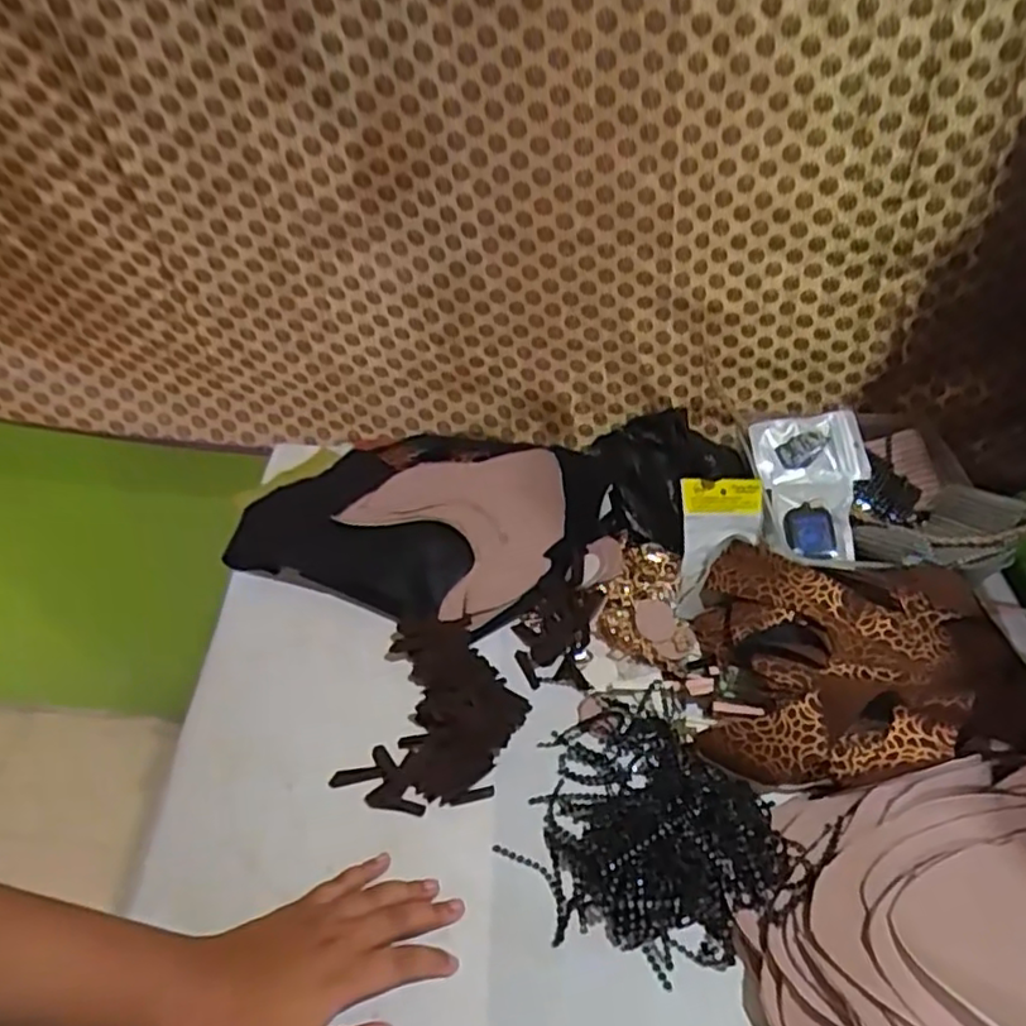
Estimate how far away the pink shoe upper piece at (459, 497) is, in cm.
66.2
